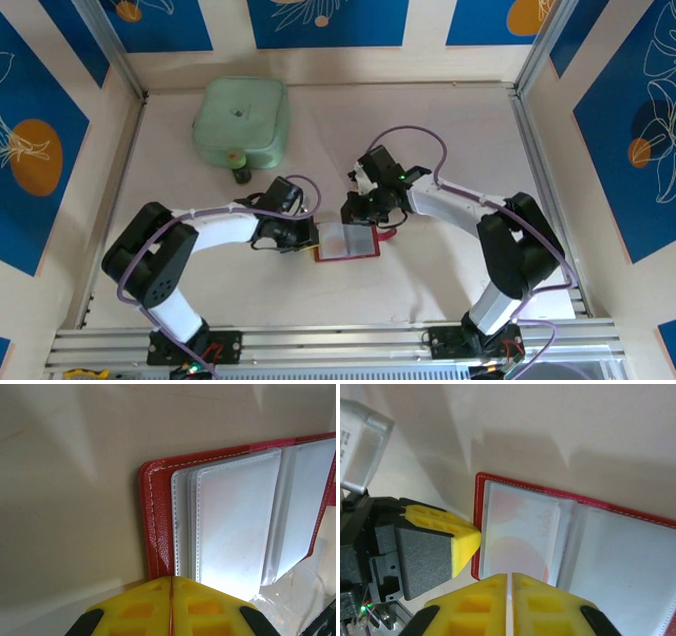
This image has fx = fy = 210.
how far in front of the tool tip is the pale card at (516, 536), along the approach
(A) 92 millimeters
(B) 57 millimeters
B
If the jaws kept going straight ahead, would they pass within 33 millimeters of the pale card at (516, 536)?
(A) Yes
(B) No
A
